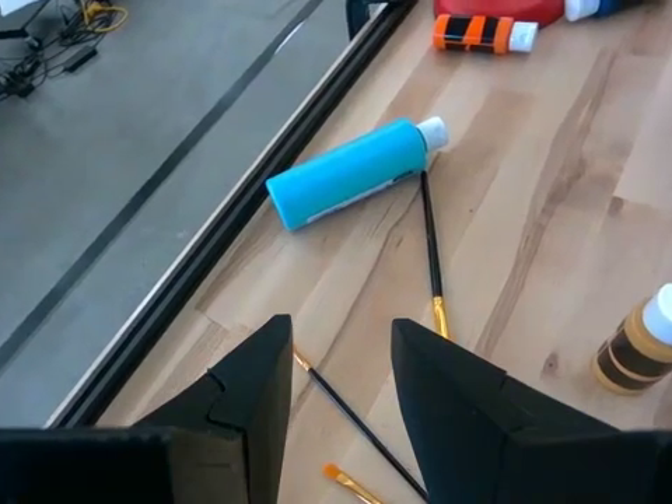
Q1. you're the gripper. is the blue bottle near (360,168) less than 13 cm from your fingertips?
[1] No
[2] Yes
A1. [1] No

Q2. how far up or down should you move the gripper, in its own frame, to line up on the thin paintbrush near (319,380)?
[1] 14.3 cm down
[2] 14.3 cm up
A2. [1] 14.3 cm down

Q3. Distance the end effector must still advance to draw even with the thin paintbrush near (319,380)?
[1] 18.5 cm
[2] 85.7 cm
[3] 39.8 cm
[4] 184.5 cm
A3. [1] 18.5 cm

